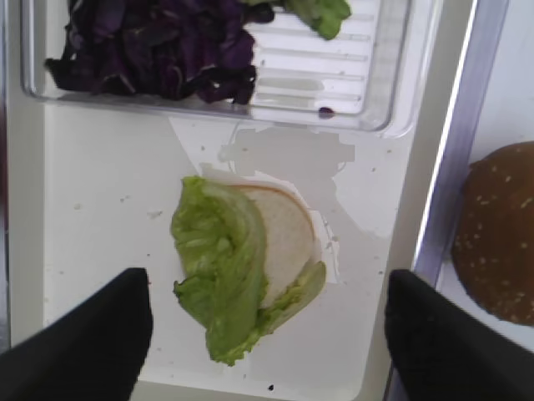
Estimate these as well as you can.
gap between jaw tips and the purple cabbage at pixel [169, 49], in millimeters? Looks like 169 millimeters.
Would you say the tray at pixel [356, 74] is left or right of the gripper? I'm going with right.
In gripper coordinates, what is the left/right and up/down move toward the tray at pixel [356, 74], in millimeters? It's 53 millimeters right and 47 millimeters up in the gripper's frame.
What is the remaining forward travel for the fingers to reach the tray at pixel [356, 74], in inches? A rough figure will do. Close to 6 inches.
